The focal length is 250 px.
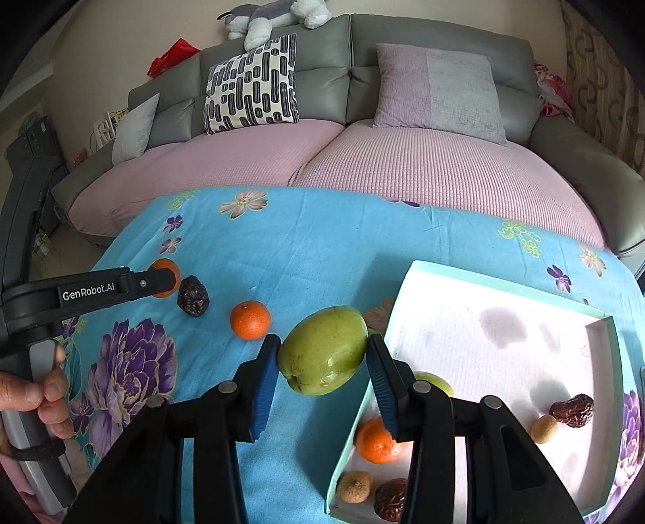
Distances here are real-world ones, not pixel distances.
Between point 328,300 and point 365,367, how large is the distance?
0.259ft

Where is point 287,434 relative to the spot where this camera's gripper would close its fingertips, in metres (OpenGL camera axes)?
(-0.028, -0.088, -0.037)

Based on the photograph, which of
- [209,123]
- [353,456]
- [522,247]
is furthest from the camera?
[209,123]

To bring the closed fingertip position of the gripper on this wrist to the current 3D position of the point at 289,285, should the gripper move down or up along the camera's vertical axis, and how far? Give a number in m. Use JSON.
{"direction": "up", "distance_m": 0.027}

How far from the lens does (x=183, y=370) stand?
0.681ft

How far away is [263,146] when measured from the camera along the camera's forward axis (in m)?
0.588

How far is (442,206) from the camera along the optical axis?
0.362m

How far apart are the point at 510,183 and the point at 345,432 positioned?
1.679 ft

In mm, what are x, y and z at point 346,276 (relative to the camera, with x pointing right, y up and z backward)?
(27, 1, -266)

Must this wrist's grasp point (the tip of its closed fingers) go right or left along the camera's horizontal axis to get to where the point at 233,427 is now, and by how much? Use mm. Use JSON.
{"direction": "left", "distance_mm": 28}

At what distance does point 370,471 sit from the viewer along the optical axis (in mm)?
139

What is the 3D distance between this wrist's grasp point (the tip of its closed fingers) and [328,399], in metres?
0.083

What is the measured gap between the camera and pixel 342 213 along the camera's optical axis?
0.335m

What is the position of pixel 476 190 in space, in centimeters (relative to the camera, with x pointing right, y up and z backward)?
(27.6, 15.4, -35.8)

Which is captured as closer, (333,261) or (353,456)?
(353,456)

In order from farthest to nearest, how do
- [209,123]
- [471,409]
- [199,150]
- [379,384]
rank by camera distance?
[209,123], [199,150], [379,384], [471,409]

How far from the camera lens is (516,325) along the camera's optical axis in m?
0.193

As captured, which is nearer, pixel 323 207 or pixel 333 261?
pixel 333 261

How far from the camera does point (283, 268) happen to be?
28.4 centimetres

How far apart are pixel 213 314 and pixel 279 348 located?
0.554 feet

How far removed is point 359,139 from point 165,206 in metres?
0.482

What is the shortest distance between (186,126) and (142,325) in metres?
1.205

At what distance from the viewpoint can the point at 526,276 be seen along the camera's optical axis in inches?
9.00

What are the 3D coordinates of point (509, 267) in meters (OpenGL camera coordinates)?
(0.233, 0.012, -0.241)

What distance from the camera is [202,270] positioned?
0.977 feet

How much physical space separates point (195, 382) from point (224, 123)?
0.878 m

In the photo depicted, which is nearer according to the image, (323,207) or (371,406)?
(371,406)
